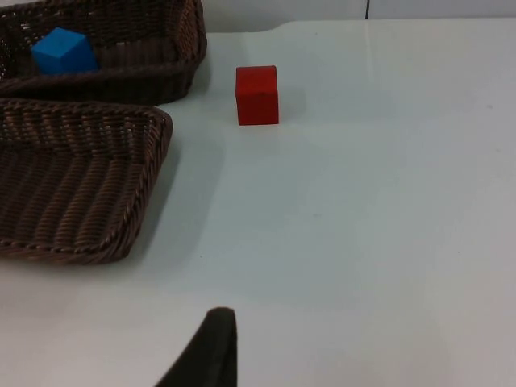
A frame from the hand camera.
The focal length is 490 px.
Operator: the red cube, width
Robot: Close to 1.9 inches.
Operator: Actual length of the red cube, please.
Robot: Maybe 2.6 inches.
